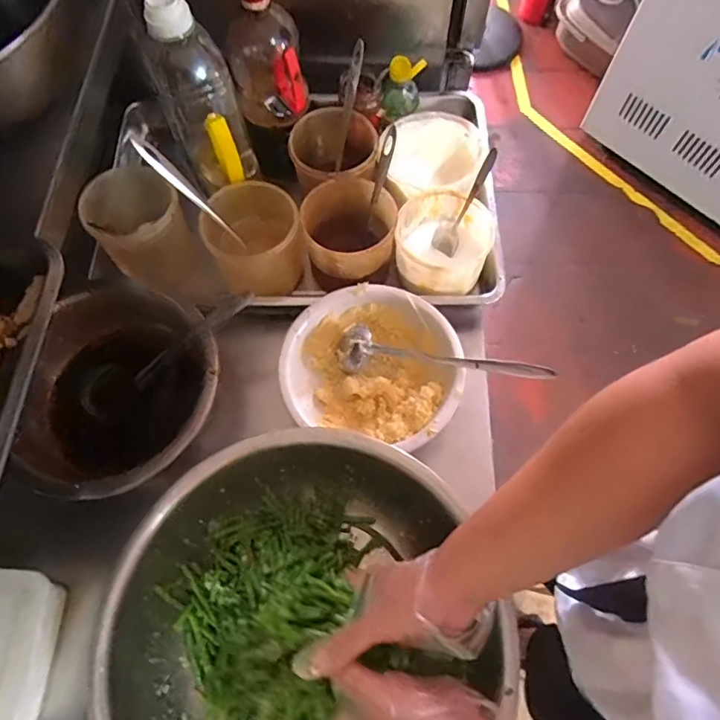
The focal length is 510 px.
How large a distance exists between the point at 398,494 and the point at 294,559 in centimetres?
13.7

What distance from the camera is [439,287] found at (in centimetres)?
70.2

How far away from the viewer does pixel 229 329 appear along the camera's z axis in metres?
0.786

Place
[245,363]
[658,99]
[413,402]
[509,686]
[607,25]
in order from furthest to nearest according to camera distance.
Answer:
[607,25] → [658,99] → [245,363] → [413,402] → [509,686]

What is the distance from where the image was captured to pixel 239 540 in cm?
60.1

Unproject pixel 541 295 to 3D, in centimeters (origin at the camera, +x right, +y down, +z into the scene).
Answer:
(62.1, -22.0, 173.7)

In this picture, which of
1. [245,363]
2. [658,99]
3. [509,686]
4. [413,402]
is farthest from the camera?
[658,99]

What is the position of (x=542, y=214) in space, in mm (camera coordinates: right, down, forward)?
(665, -529, 1851)

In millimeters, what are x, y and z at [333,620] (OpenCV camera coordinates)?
(-24, 237, 462)

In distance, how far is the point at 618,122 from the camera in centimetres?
184.1

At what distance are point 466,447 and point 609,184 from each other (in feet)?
5.610

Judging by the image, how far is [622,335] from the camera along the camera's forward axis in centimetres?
170.8

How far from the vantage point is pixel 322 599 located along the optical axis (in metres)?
0.479

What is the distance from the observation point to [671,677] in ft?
0.932

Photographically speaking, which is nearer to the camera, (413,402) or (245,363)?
(413,402)

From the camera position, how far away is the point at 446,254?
760 millimetres

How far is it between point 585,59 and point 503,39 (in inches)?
14.50

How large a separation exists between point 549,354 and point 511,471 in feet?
1.352

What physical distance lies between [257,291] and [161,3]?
0.340 meters

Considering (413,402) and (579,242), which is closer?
(413,402)

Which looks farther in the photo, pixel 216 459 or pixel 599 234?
pixel 599 234

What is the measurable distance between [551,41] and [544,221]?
3.216 feet

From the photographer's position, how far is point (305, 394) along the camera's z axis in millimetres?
655
